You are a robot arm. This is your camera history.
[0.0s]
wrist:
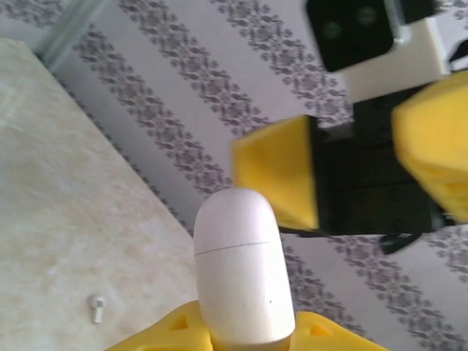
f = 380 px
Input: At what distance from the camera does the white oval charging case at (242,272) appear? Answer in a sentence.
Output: That's 7.6 centimeters.
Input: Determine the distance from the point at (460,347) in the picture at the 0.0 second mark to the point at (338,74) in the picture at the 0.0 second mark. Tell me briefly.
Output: ~54.5 centimeters
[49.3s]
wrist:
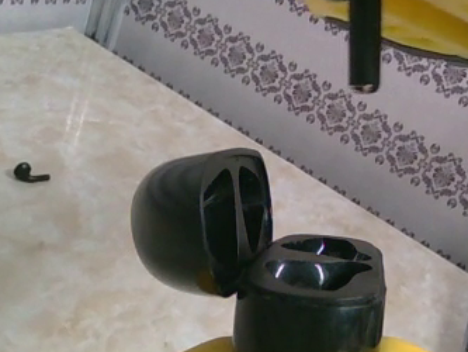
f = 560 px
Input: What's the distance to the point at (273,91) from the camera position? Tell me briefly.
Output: 83.8 centimeters or so.
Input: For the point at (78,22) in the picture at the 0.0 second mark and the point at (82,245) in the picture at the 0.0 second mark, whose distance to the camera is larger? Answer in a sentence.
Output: The point at (78,22) in the picture at the 0.0 second mark is the farther one.
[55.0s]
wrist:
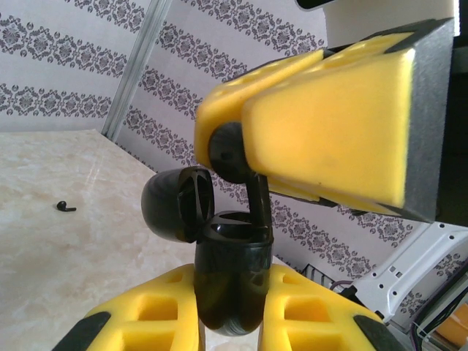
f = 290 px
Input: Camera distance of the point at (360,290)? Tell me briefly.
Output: Maybe 42.4 centimeters.
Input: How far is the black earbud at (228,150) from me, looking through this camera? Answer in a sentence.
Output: The camera is 6.7 centimeters from the black earbud at (228,150).
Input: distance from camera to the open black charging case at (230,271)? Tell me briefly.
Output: 6.8 centimeters or so.
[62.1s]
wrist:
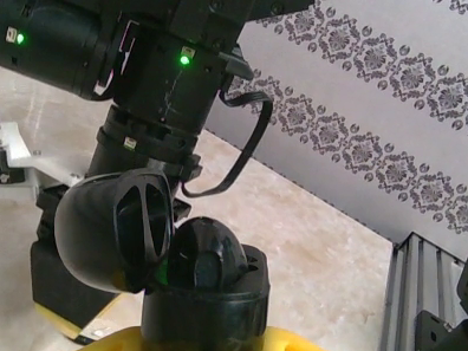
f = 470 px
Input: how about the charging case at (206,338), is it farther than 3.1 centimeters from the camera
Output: Yes.
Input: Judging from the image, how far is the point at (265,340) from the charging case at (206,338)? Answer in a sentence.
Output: I get 1.7 centimeters.
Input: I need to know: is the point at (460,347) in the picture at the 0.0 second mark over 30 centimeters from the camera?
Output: Yes.
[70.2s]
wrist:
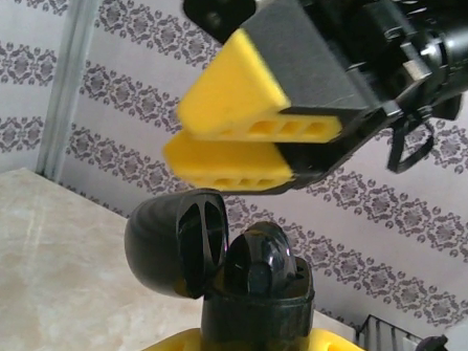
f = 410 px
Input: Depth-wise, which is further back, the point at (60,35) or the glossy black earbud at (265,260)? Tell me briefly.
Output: the point at (60,35)
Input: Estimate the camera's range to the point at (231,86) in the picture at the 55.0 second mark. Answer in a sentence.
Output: Its depth is about 8.8 centimeters.
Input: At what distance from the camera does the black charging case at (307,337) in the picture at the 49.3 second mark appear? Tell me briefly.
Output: Around 6.7 centimeters.
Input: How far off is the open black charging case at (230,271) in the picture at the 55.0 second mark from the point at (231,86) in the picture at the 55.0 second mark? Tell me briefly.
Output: roughly 5.4 centimeters
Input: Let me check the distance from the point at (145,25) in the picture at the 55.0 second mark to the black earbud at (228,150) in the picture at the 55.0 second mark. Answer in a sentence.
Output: That's roughly 89.0 centimeters.
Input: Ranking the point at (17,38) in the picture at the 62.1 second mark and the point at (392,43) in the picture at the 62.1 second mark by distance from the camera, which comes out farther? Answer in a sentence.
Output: The point at (392,43) in the picture at the 62.1 second mark lies farther out.
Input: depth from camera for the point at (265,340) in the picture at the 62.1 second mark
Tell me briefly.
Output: 8.1 centimeters from the camera.
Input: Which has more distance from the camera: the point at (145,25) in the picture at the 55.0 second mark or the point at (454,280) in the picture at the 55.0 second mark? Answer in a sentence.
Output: That would be the point at (145,25) in the picture at the 55.0 second mark.
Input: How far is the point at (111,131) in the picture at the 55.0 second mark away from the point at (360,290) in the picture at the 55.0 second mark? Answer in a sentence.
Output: They're about 82.0 centimeters apart.
